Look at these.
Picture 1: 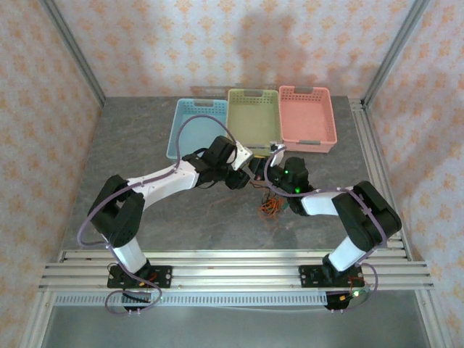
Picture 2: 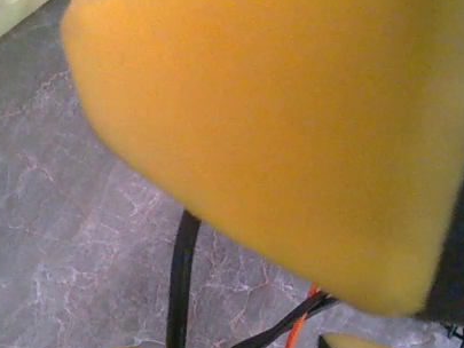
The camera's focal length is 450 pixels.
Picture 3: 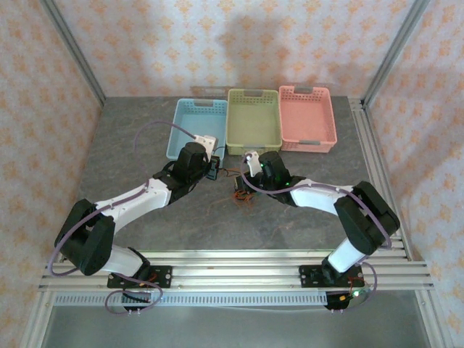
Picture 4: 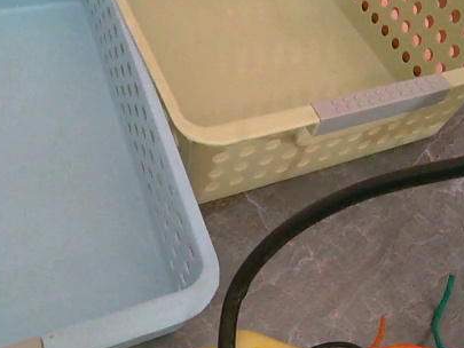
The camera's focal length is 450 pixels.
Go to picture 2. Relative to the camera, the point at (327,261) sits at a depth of four centimetres.
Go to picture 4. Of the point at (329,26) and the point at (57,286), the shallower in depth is the point at (57,286).
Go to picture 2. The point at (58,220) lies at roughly nineteen centimetres from the camera.
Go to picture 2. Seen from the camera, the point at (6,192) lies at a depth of eighteen centimetres.
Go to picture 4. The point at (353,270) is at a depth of twenty-six centimetres.
